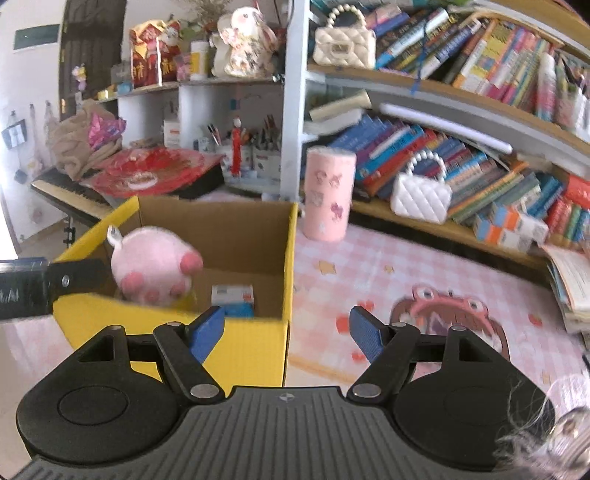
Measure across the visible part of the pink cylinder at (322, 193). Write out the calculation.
True size ≈ 8.4 cm
Edge pixels: (304, 192), (351, 196)
Size in the image = √((351 - 304)² + (196 - 192)²) = 47 px
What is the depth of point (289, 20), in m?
0.428
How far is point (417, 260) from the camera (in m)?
0.473
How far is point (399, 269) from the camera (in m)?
0.445
